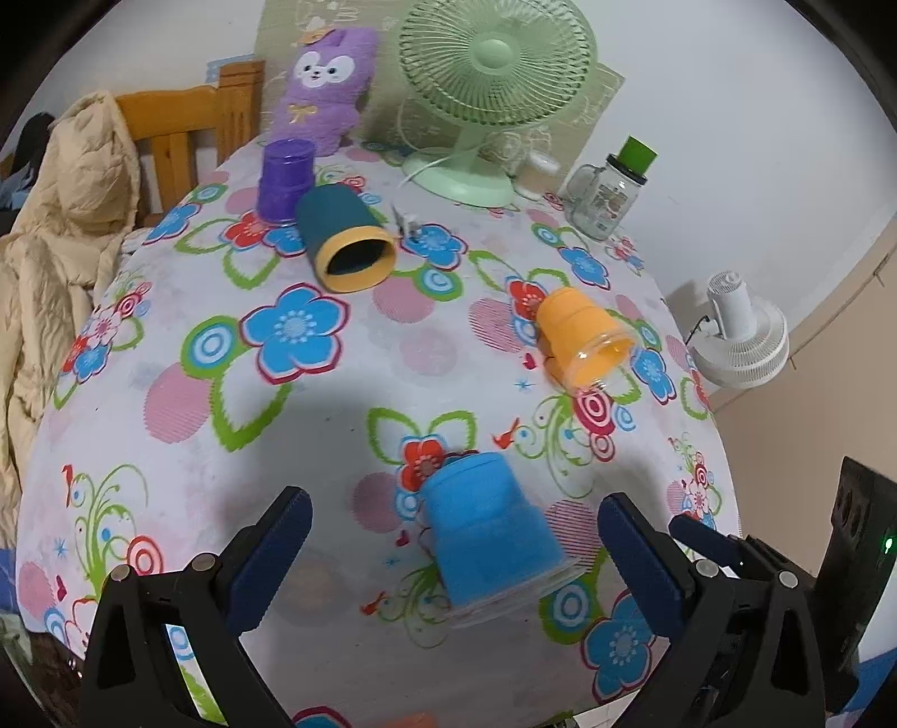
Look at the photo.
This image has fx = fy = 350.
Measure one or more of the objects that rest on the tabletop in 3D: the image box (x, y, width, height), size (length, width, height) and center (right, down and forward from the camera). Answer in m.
1. blue plastic cup: [421, 453, 164, 173]; [0.078, 0.053, 0.072]; [0.014, 0.088, 0.159] m

